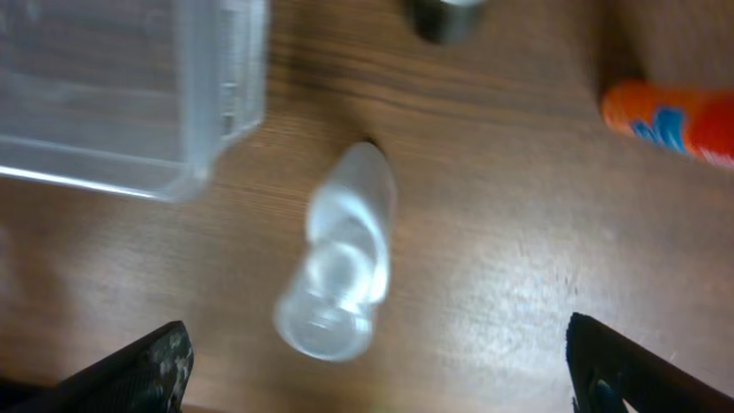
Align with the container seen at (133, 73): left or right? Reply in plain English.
That's left.

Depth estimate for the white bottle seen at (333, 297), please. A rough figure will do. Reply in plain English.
The depth is 5 inches.

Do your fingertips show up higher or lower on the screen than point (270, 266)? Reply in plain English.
The fingertips are lower in the camera image.

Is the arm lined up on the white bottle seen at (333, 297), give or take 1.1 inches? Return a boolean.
true

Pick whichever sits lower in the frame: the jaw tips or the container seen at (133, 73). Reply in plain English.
The jaw tips are lower in the frame.

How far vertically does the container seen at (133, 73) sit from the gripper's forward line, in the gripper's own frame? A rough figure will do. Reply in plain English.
Around 2 inches up, I think.

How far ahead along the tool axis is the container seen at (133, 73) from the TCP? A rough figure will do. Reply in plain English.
I'd say 7 inches.

